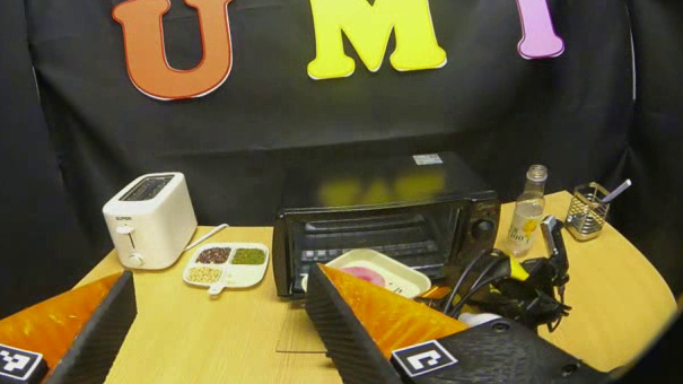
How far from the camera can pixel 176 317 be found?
0.510 m

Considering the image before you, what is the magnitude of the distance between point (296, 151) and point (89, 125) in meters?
0.511

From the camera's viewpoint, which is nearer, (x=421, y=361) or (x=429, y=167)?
(x=421, y=361)

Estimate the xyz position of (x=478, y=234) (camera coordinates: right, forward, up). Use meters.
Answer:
(0.206, 0.511, -0.078)

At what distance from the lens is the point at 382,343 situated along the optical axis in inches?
4.06

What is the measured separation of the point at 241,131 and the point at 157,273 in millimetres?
406

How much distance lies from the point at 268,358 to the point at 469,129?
0.707m

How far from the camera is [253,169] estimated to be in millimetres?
821

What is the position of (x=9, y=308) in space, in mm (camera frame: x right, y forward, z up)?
(-716, 545, -382)

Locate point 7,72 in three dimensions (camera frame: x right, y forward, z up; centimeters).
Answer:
(-70.2, 48.2, 26.3)

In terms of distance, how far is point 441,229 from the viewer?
0.598 m

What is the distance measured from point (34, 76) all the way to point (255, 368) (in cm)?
83.1

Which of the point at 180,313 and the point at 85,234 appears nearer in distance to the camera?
the point at 180,313

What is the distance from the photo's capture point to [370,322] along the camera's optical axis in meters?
0.117

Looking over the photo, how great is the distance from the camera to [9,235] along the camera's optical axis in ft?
1.808

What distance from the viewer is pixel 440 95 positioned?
817mm

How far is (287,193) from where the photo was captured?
1.800 feet

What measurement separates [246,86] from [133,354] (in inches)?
25.90

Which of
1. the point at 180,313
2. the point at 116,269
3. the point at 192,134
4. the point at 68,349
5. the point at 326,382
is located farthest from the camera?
the point at 192,134

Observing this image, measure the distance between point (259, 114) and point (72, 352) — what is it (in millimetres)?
767

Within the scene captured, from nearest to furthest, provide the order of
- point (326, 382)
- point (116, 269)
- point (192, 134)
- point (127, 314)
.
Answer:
point (127, 314)
point (326, 382)
point (116, 269)
point (192, 134)

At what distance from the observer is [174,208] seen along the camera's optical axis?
625 mm

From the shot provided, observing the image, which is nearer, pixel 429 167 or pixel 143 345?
pixel 143 345
